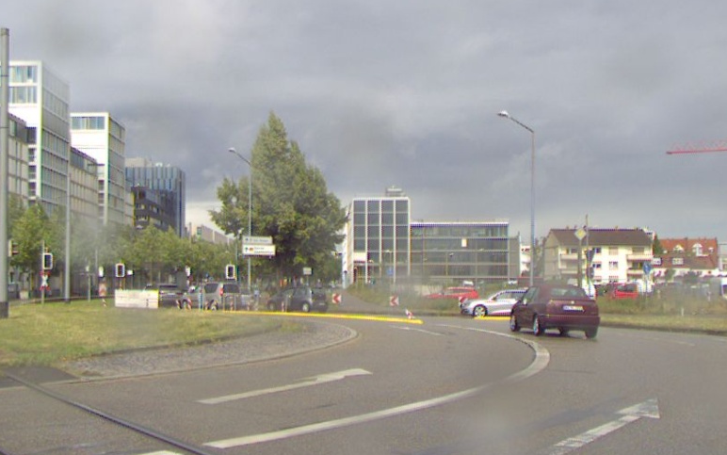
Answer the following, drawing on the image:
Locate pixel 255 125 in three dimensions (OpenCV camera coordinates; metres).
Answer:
(-8.96, -7.95, 75.41)

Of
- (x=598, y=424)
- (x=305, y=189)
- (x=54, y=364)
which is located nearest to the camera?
(x=598, y=424)

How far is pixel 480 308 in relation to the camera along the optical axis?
155ft

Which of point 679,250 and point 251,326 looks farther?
point 679,250

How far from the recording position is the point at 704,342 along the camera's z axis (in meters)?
34.6

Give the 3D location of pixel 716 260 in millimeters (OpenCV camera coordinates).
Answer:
(12481, 1172, 34704)

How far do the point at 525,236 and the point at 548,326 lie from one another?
25872 mm

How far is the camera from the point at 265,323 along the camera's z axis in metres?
22.5

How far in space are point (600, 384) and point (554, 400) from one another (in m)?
1.74

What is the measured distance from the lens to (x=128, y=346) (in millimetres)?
15519

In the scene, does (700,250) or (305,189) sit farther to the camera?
(305,189)

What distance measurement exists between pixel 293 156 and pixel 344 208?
561cm

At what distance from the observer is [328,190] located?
7564cm

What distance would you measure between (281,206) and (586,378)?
5800 centimetres

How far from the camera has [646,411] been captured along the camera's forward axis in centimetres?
1036

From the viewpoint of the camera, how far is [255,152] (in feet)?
241

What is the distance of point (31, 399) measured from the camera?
9.84 m

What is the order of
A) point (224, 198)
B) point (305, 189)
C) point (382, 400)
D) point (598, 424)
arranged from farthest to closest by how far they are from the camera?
point (305, 189) → point (224, 198) → point (382, 400) → point (598, 424)

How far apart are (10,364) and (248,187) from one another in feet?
195

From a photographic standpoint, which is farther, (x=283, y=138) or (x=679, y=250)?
(x=283, y=138)

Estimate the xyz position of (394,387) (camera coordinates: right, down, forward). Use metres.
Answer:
(0.36, 1.94, 11.73)

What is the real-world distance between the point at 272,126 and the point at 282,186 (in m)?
5.40

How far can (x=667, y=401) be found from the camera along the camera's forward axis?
1123cm
